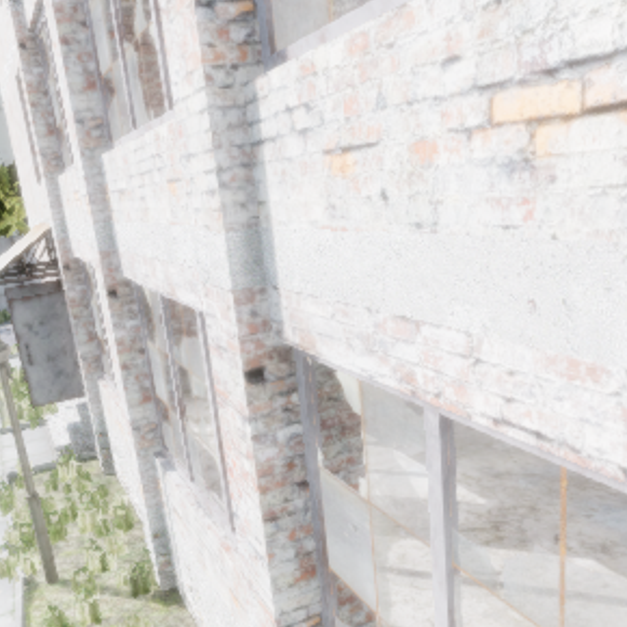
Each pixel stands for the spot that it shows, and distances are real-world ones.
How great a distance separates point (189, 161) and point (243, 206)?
0.54 metres

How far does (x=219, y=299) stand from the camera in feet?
12.9

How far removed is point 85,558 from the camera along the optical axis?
9.16 metres

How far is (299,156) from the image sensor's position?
3.16 meters

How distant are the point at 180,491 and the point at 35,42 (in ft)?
26.4

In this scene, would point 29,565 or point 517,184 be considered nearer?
point 517,184

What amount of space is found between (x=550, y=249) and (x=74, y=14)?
6878 millimetres

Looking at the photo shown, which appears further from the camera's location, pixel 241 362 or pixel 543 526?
pixel 543 526

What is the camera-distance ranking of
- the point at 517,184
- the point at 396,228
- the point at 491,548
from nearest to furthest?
the point at 517,184, the point at 396,228, the point at 491,548

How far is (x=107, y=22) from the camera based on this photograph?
7.49 metres

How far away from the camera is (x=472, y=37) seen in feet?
6.77

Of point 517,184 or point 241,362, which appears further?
point 241,362

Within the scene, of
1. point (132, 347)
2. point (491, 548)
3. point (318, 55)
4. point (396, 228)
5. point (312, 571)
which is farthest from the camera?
point (132, 347)

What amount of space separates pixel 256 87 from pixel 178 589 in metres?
7.00

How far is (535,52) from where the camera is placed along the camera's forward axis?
187cm

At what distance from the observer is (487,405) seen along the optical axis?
2.24 m

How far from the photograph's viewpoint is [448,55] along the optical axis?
7.10 feet

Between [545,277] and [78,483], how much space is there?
11395 mm

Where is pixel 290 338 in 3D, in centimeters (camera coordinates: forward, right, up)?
(360, -13, -15)

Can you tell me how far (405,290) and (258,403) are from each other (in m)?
1.55

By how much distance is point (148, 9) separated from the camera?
12.3 meters

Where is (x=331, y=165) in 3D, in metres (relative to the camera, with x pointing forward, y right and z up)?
(2.90, 0.06, 0.58)

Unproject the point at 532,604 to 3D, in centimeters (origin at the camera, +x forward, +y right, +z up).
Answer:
(588, 187, -252)
